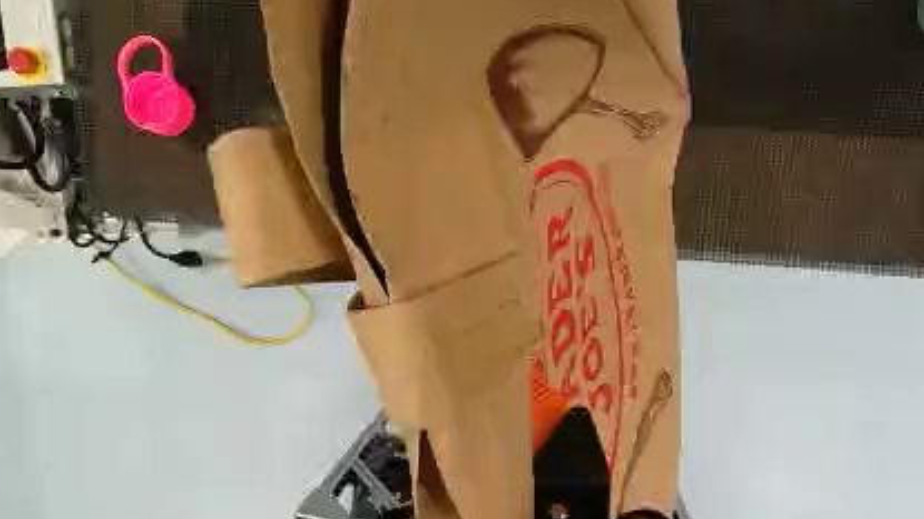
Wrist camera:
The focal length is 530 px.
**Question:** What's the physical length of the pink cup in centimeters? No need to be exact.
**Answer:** 9 cm.

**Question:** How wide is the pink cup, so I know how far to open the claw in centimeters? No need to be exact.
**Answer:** 5 cm.

